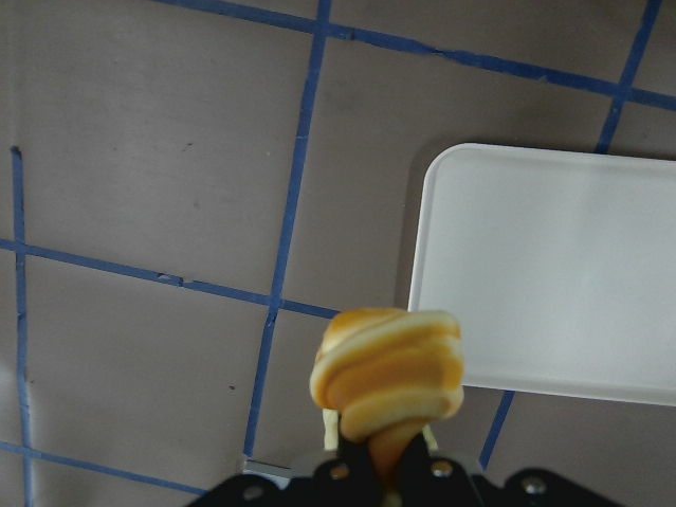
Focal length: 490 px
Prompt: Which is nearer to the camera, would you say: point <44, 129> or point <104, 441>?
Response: point <44, 129>

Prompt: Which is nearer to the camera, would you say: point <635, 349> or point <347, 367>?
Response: point <347, 367>

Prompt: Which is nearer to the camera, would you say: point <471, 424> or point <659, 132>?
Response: point <659, 132>

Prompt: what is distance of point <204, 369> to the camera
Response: 49 centimetres

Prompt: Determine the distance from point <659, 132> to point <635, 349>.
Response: 19 centimetres

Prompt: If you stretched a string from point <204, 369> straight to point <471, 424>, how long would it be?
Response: 27 centimetres

